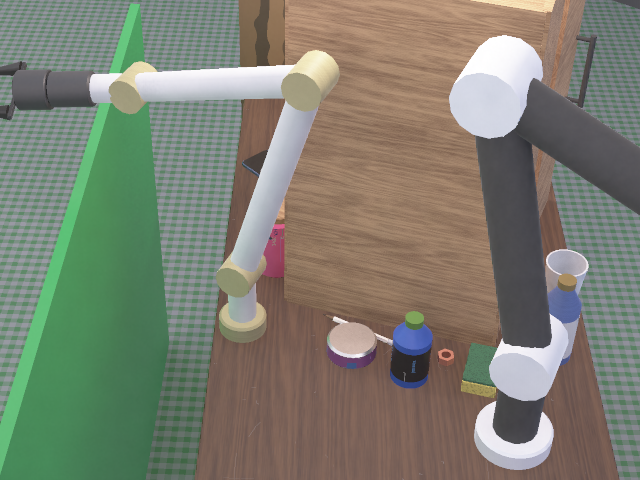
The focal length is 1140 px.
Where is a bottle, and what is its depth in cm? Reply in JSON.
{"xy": [411, 352], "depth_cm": 183.3}
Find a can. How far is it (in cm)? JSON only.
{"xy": [351, 345], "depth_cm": 191.2}
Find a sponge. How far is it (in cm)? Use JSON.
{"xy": [479, 371], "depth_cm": 187.5}
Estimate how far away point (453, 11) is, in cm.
159.1
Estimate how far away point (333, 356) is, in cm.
191.2
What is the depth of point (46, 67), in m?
4.212
